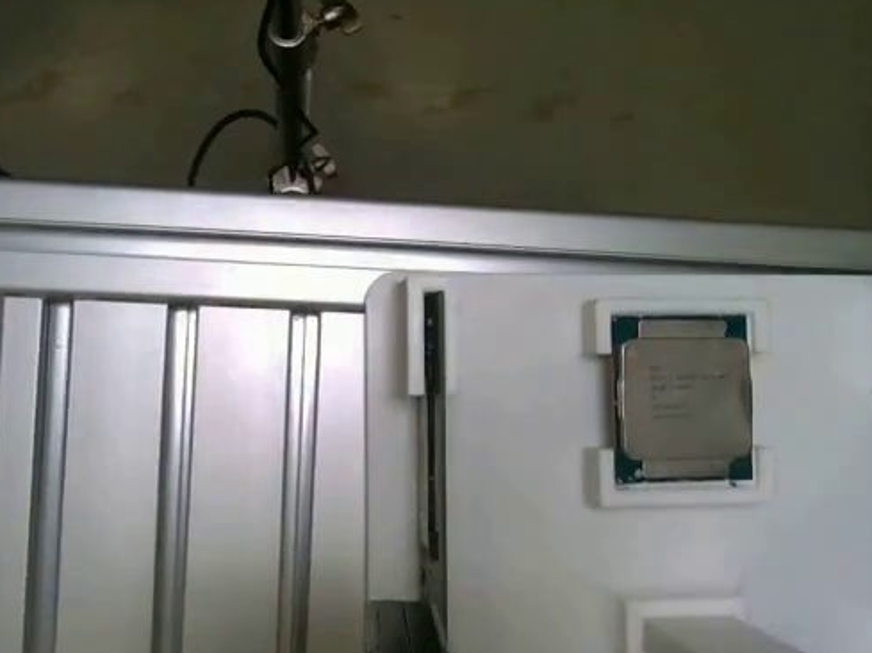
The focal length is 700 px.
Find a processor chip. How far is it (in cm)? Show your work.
Position in the image: (683, 388)
Edges: (681, 317), (684, 479)
Span in pixels = √((684 − 681)² + (479 − 317)²) = 162 px
True span ≈ 5.0 cm
Distance = focal length × true span / span in pixels = 700 × 5.0 / 162 = 21.6 cm
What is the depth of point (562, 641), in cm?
22.1
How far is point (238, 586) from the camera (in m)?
0.224
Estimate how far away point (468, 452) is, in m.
0.223
